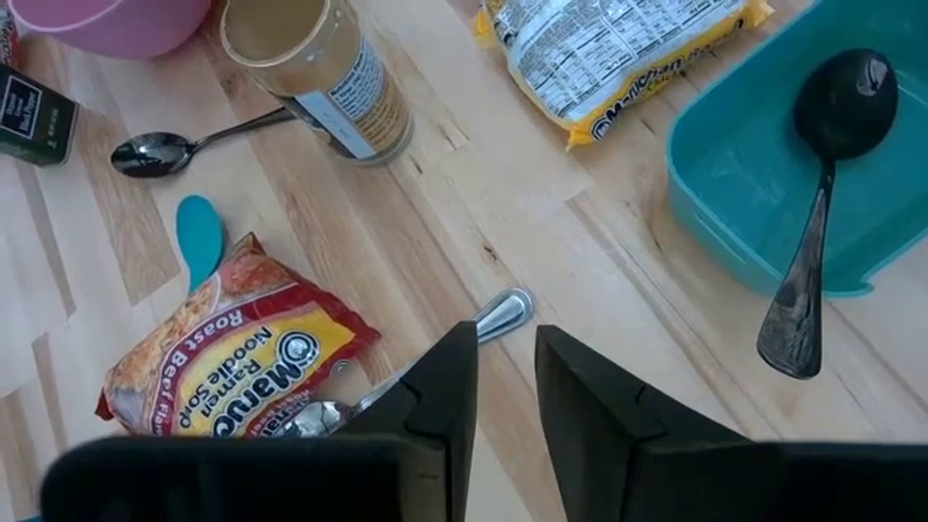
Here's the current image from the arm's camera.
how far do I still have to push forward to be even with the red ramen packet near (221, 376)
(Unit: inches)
~4.5 inches
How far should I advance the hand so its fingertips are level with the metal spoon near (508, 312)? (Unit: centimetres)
~14.4 centimetres
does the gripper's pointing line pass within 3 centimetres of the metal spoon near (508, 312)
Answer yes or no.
No
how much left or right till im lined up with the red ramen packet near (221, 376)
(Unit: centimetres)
Left by 14.0 centimetres
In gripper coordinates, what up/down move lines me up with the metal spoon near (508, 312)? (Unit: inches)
Down by 2.5 inches
